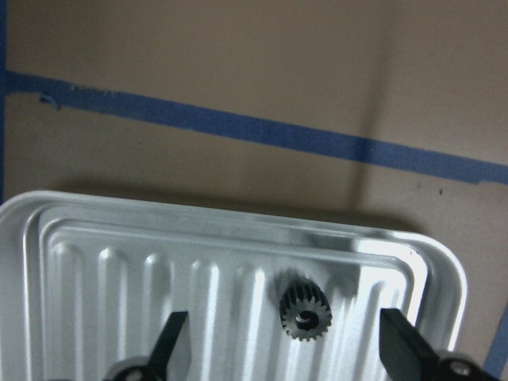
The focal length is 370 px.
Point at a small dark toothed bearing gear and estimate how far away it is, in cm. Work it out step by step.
Pixel: (304, 307)
Edges: (294, 282), (313, 338)
Apparent span = √((313 − 294)² + (338 − 282)²) = 59 px
Physical span ≈ 2.4 cm
Depth = focal length × physical span ÷ apparent span = 370 × 2.4 ÷ 59 = 15.1 cm
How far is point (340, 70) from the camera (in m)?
0.15
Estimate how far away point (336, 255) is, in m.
0.16
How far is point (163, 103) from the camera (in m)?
0.15
